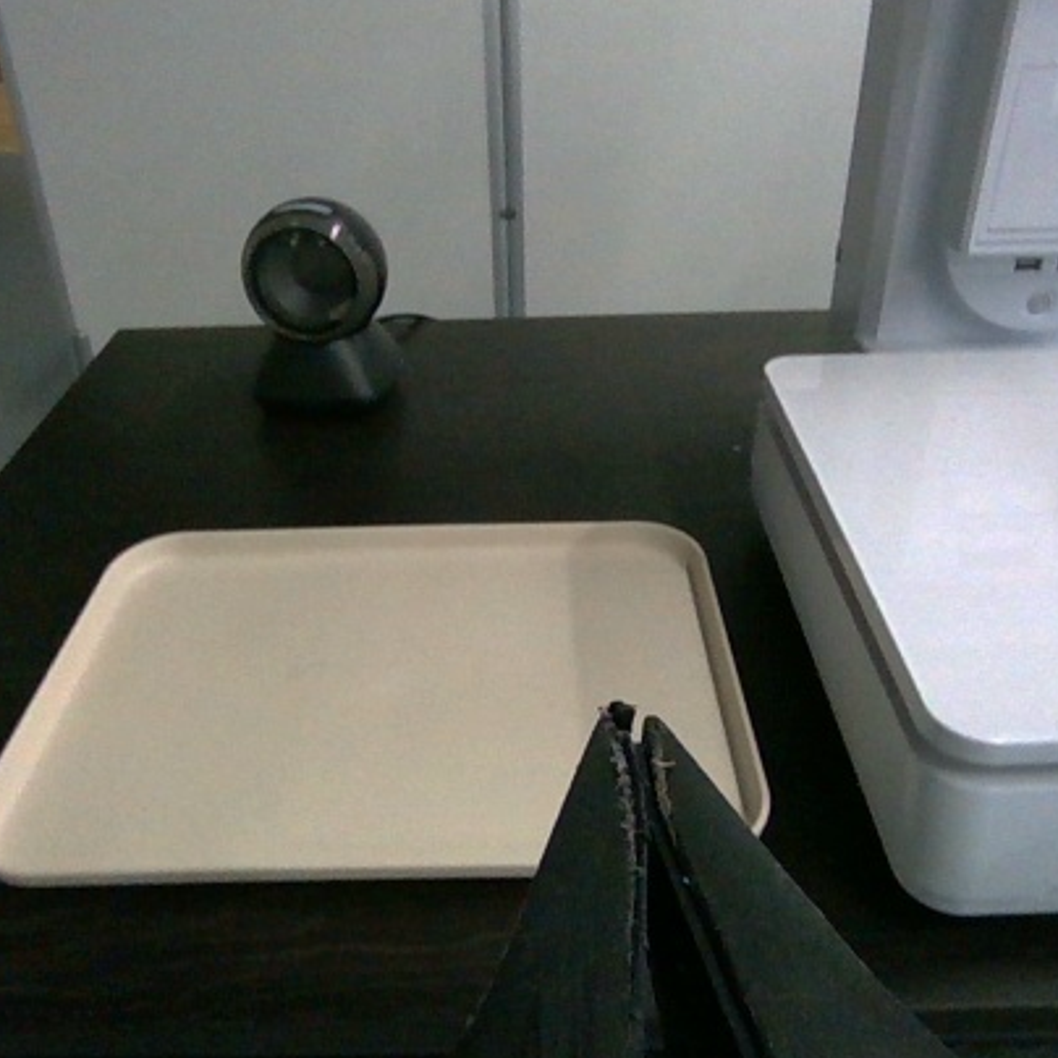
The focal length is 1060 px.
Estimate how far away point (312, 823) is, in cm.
40.4
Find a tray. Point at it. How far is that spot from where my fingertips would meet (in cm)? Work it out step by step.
Where the fingertips would meet: at (625, 748), depth: about 10.0 cm
Tray: at (265, 705), depth: about 46.1 cm
Forward = object depth - fingertip depth = 46.1 - 10.0 = 36.1 cm
Right of the fingertips: about -12.6 cm
Down from the fingertips: about 6.3 cm
Distance = sqrt(forward^2 + right^2 + down^2) = sqrt(36.1^2 + (-12.6)^2 + 6.3^2) = 38.8 cm
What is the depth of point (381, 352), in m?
0.718
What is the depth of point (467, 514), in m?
0.589
